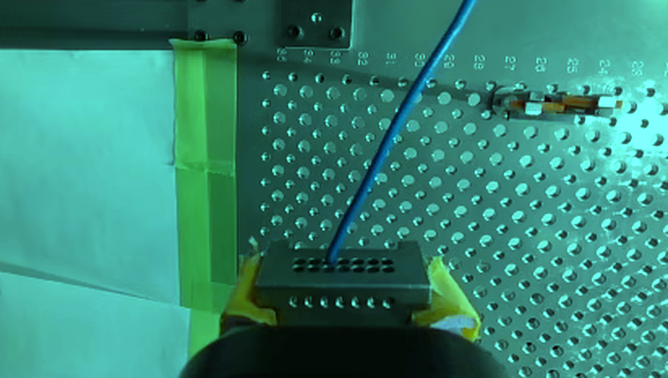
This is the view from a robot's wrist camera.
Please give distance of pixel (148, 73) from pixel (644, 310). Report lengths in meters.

Roughly 0.408 meters in a straight line.

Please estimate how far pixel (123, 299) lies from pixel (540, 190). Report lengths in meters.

approx 0.352 meters

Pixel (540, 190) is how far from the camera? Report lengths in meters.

0.345 meters or so.

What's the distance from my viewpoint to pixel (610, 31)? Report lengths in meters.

About 0.319 meters.

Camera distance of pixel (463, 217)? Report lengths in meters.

About 0.358 meters from the camera.

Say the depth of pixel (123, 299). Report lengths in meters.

Roughly 0.426 meters.

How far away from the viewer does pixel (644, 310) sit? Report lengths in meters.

Estimated at 0.347 meters.

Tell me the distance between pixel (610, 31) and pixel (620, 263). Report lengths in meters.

They're about 0.158 meters apart.

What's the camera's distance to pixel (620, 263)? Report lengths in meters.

Its depth is about 0.345 meters.

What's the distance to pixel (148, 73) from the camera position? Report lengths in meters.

It's roughly 0.384 meters from the lens.

